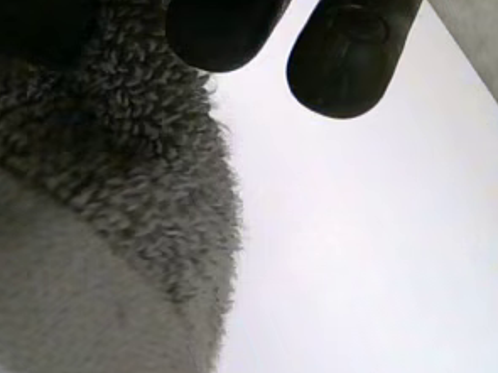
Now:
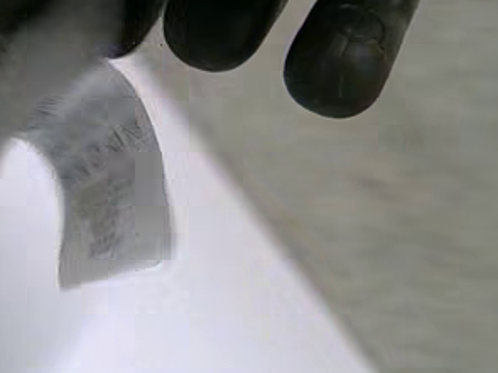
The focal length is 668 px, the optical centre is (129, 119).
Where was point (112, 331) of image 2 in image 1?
[393, 269]
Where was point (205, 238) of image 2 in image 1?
[476, 169]
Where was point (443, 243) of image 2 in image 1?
out of view
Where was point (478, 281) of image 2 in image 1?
out of view
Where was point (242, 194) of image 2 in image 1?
out of view
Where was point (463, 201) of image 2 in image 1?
out of view
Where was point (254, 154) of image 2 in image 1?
out of view
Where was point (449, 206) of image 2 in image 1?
out of view
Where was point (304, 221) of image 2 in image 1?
out of view
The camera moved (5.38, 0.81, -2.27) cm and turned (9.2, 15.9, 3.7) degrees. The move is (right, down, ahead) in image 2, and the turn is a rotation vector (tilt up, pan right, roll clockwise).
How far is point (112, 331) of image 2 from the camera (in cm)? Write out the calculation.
In image 1: (393, 269)
Lens distortion: small
With the camera's turn undone = (393, 269) rotated by (-9.2, -15.9, -3.7) degrees = (214, 361)
Parallax in x = 214 - 112 = 102 px
Pixels from centre = 214 - 129 = 85 px
Depth = (focal length × move right - pixels from centre × move ahead) / parallax = (668 × 5.38 - 85 × (-2.27)) / 102 = (3593.84 - (-192.95)) / 102 = 3786.79 / 102 = 37.1 cm
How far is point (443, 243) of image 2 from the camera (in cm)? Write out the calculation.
In image 1: out of view, so can't triangulate
Depth by eye ≈ 60.3 cm
